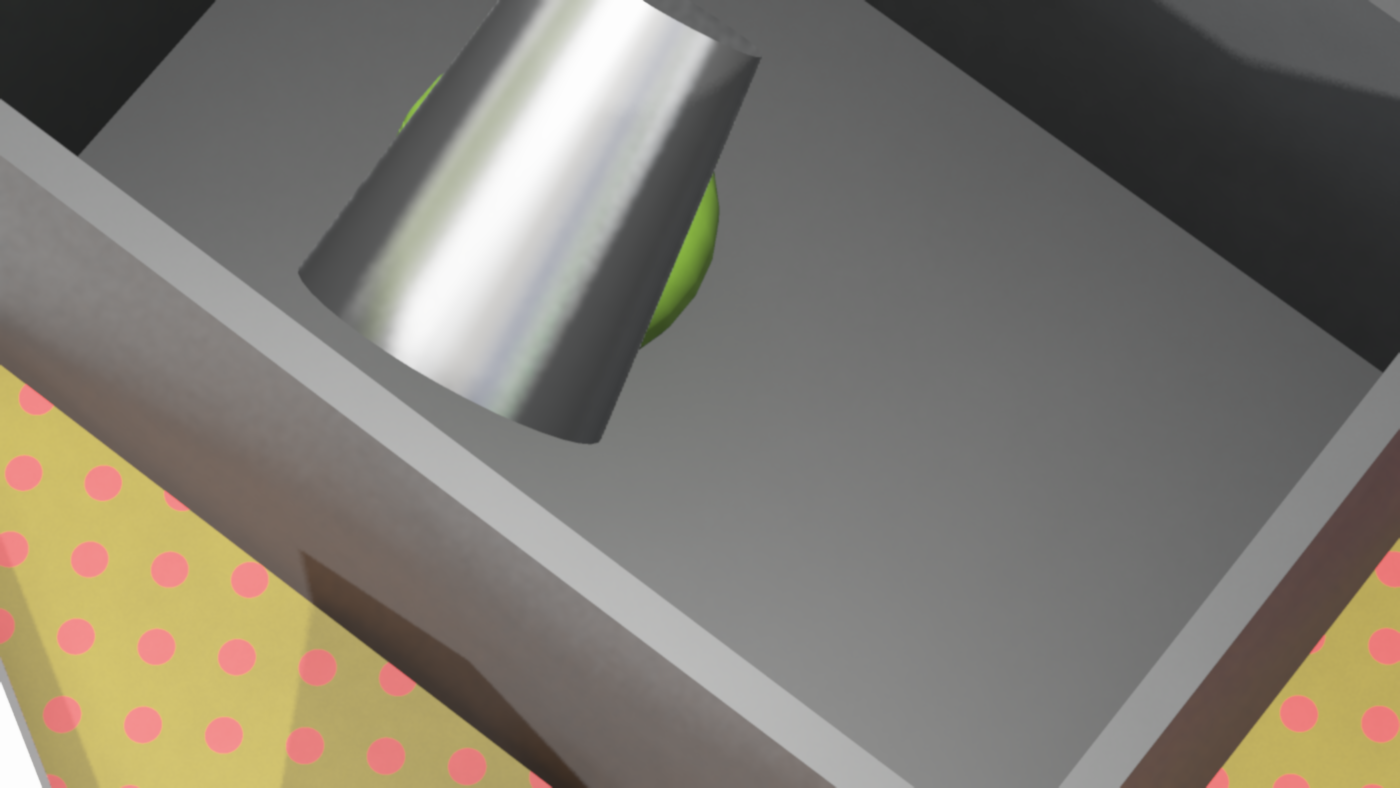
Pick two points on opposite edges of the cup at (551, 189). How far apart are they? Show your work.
Real span ~ 6.2 cm
Opposite edges: (403, 127), (682, 245)
Apparent span = sqrt((682 - 403)**2 + (245 - 127)**2) = 303 px
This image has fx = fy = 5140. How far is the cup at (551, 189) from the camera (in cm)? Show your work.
Depth = focal length * real span / apparent span = 5140 * 6.2 / 303 = 105.2 cm
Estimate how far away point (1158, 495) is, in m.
1.153
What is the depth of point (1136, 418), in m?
1.159
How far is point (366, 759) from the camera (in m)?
1.134
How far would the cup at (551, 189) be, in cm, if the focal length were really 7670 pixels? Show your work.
Depth = focal length * real span / apparent span = 7670 * 6.2 / 303 = 156.9 cm
